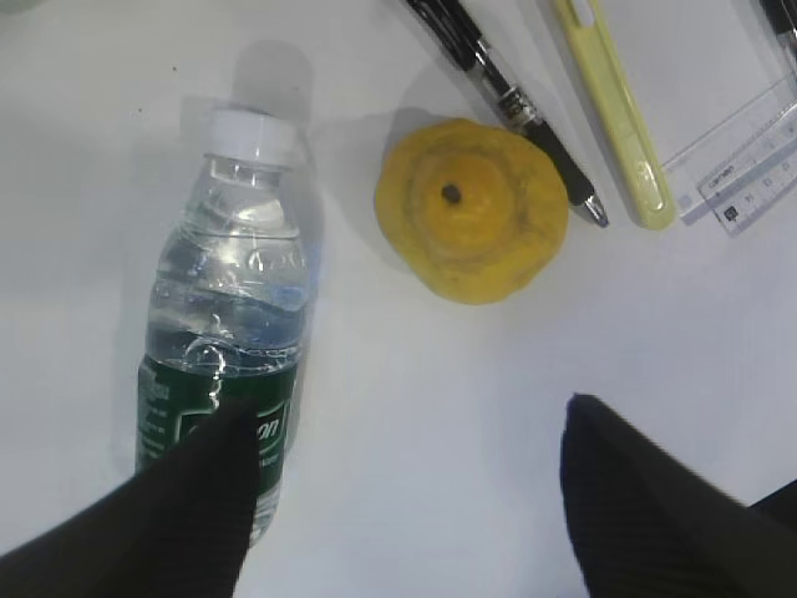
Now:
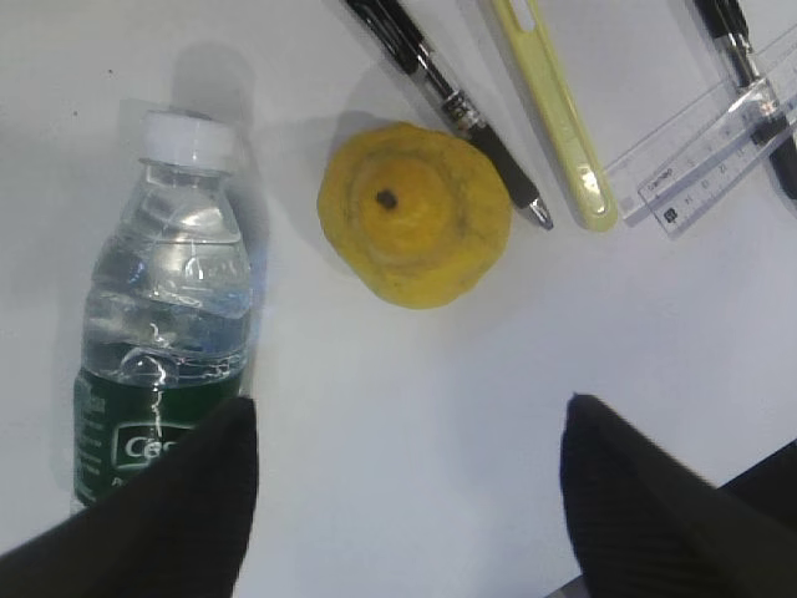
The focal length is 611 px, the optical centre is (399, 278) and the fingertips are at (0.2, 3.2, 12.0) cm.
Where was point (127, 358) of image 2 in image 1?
[191, 347]
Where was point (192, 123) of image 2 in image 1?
[256, 119]
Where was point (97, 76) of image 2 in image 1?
[162, 73]
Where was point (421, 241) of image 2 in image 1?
[483, 236]
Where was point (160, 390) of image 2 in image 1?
[220, 379]
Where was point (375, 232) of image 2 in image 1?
[437, 226]
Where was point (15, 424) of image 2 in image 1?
[78, 410]
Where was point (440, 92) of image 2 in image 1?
[496, 89]
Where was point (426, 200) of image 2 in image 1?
[489, 195]
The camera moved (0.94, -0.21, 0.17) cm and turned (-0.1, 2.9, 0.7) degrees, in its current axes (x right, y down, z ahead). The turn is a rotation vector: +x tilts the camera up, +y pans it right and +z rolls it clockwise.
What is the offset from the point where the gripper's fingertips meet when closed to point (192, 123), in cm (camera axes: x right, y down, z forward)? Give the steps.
Match in image 1: (256, 119)
Lens distortion: small
Without the rotation = (256, 119) rotated by (0.1, -2.9, -0.7) degrees = (221, 118)
Disparity in x = 221 - 192 = 29 px
Pixels from centre = 221 - 399 = -178 px
Depth = (focal length * move right - pixels from centre * move ahead) / disparity = (611 * 0.94 - (-178) * 0.17) / 29 = (574.34 - (-30.26)) / 29 = 604.6 / 29 = 20.8 cm
Right of the camera = (x - centre x) * depth / focal length = (192 - 399) * 20.8 / 611 = -7.0 cm
Down from the camera = (y - centre y) * depth / focal length = (123 - 278) * 20.8 / 611 = -5.3 cm
Offset = (right, down, depth) - fingertips = (-7.0, -5.3, 20.8) - (0.2, 3.2, 12.0) = (-7.2, -8.5, 8.8) cm
Between the fingers? no
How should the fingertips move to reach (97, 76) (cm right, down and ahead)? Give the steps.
Match in image 1: (162, 73)
Lens distortion: small
Without the rotation = (162, 73) rotated by (0.1, -2.9, -0.7) degrees = (123, 71)
Disparity in x = 123 - 97 = 26 px
Pixels from centre = 123 - 399 = -276 px
Depth = (focal length * move right - pixels from centre * move ahead) / disparity = (611 * 0.94 - (-276) * 0.17) / 26 = (574.34 - (-46.92)) / 26 = 621.26 / 26 = 23.9 cm
Right of the camera ~ -11.7 cm
Down from the camera ~ -7.8 cm
Offset = (right, down, depth) - fingertips = (-11.7, -7.8, 23.9) - (0.2, 3.2, 12.0) = (-11.9, -11.0, 11.9) cm
Between the fingers? no
